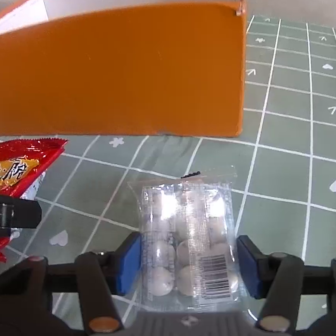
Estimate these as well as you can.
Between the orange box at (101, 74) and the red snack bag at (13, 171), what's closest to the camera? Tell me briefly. The red snack bag.
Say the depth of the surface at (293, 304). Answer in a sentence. That's 0.060 m.
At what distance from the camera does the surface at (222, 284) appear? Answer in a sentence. I'd estimate 0.118 m.
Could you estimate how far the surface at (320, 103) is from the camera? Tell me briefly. Somewhere near 0.259 m.
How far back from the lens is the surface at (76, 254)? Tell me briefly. Around 0.185 m.
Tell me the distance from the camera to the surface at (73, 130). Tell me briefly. Close to 0.263 m.
